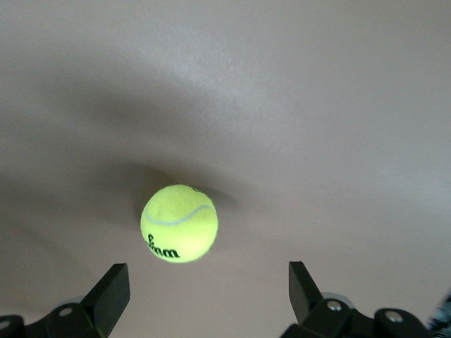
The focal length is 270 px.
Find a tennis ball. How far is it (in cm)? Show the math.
Pixel: (179, 217)
Edge pixels: (165, 260), (192, 188)
Size in the image = √((192 − 165)² + (260 − 188)²) = 77 px
Physical size ≈ 6.4 cm
Distance = focal length × physical size ÷ size in the image = 270 × 6.4 ÷ 77 = 22.4 cm
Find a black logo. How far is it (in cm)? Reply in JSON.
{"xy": [166, 253], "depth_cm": 22.4}
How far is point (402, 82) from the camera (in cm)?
27.6
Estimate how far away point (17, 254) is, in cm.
25.6
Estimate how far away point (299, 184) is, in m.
0.29
